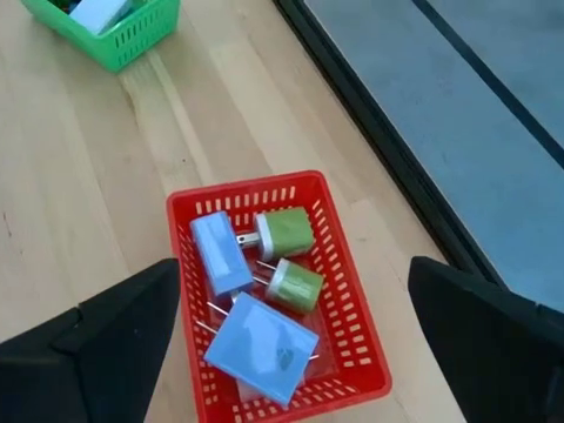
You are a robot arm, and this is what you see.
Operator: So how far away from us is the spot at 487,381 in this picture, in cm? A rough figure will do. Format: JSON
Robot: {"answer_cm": 8}
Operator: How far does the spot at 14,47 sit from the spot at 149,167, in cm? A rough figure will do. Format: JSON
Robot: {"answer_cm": 20}
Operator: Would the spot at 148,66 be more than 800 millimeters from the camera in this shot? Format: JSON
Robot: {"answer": false}
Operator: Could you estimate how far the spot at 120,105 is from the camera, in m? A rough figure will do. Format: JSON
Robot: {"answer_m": 0.35}
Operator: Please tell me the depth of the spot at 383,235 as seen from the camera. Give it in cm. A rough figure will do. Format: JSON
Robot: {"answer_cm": 33}
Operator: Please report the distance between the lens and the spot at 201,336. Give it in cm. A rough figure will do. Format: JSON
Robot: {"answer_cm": 24}
